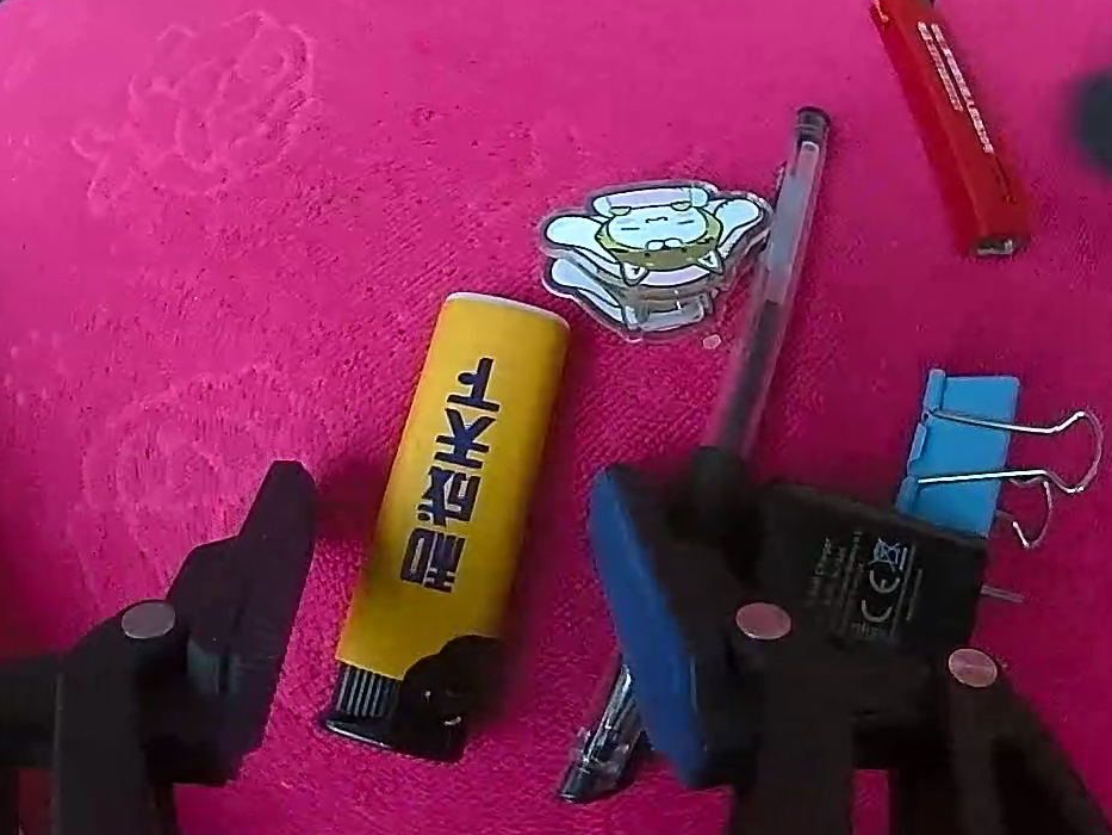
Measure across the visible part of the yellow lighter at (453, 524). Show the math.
Real size ≈ 2.3 cm
Opposite edges: (382, 506), (520, 542)
Size in the image = √((520 - 382)² + (542 - 506)²) = 143 px
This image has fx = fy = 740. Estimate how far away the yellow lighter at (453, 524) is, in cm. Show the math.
Depth = focal length · real size / size in the image = 740 · 2.3 / 143 = 11.9 cm
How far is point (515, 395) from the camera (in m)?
0.120
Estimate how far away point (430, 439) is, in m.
0.118
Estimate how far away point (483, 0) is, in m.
0.175
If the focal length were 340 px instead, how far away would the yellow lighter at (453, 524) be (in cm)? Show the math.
Depth = focal length · real size / size in the image = 340 · 2.3 / 143 = 5.5 cm
